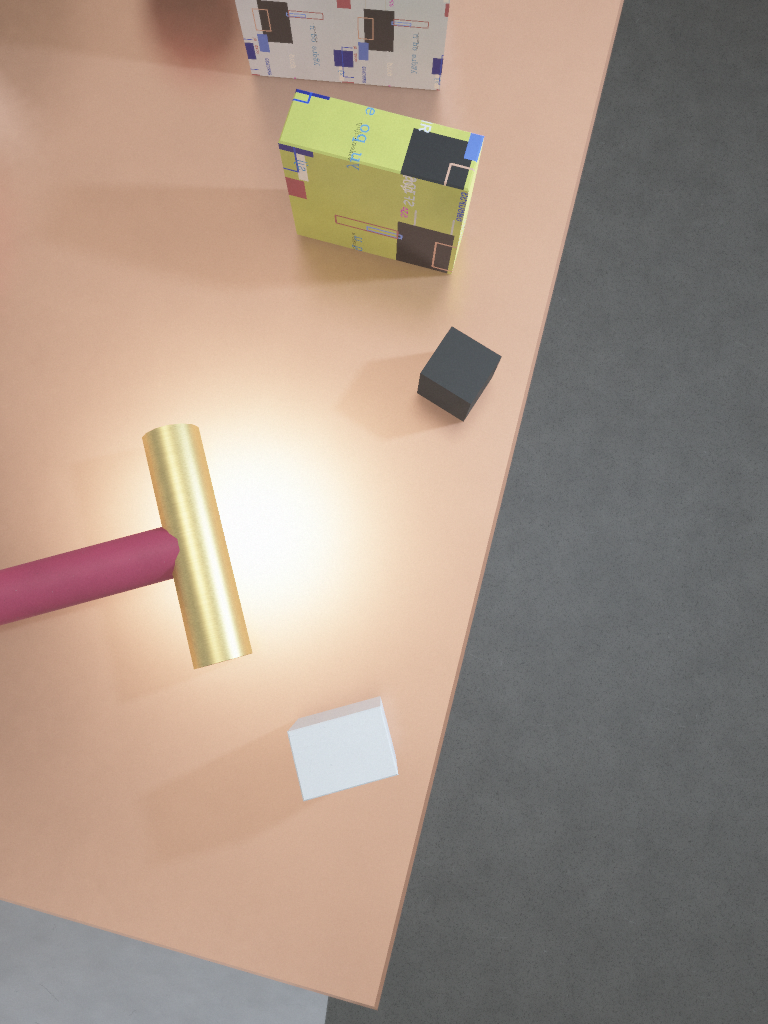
1. Which is closest to the camera between the block at pixel <342, 748> and point <553, 769>?
A: the block at pixel <342, 748>
B: point <553, 769>
A: the block at pixel <342, 748>
2. Which is closest to the camera between point <33, 96> and the hammer at pixel <151, 557>?
A: the hammer at pixel <151, 557>
B: point <33, 96>
A: the hammer at pixel <151, 557>
3. Which is closest to the camera between the cube at pixel <457, 373> and point <725, 1007>?
A: the cube at pixel <457, 373>
B: point <725, 1007>
A: the cube at pixel <457, 373>
4. Which is closest to the camera between point <519, 489> and point <383, 738>?
A: point <519, 489>
B: point <383, 738>
B: point <383, 738>
5. Estimate the distance between the camera and the box at pixel <378, 179>.
A: 14 cm
B: 29 cm
C: 20 cm
B: 29 cm
6. More than 20 cm between the camera and point <124, 522>?
A: Yes
B: No
A: Yes
